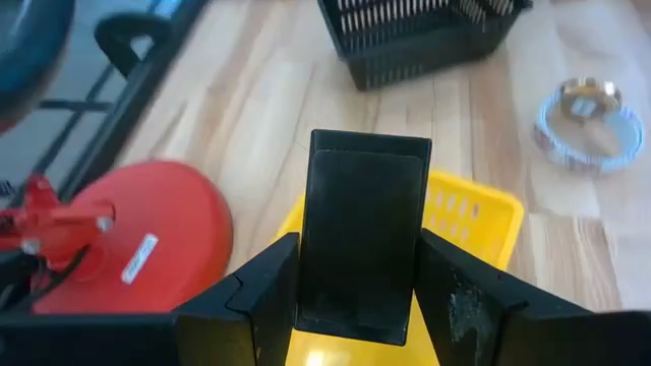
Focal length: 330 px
Camera distance of the black block at column 360, row 244? 9.3 cm
distance camera the point at column 137, row 76 35.6 cm
How far off is the point at column 559, row 32 from whoever took this picture? 30.3 cm
What's the z-distance of the yellow tray at column 468, row 219 from the camera? 19.6 cm
Does the gap between the lens and the point at column 320, row 191 exceed 20 cm? No
